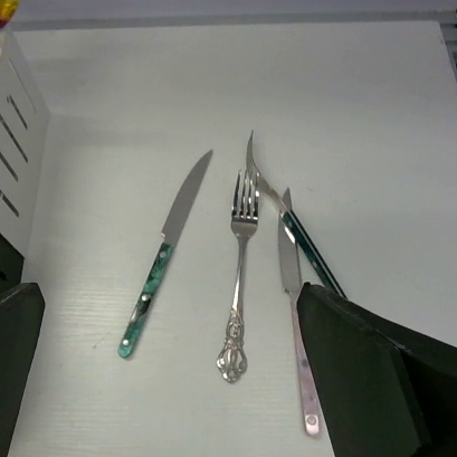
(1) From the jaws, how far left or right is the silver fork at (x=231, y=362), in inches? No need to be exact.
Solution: right: 2 in
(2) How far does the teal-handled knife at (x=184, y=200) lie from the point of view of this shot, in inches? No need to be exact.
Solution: 18 in
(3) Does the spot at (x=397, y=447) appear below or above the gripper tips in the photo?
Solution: below
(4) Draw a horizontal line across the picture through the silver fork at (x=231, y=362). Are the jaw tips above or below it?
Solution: above
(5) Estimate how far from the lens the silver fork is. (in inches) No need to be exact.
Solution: 15 in
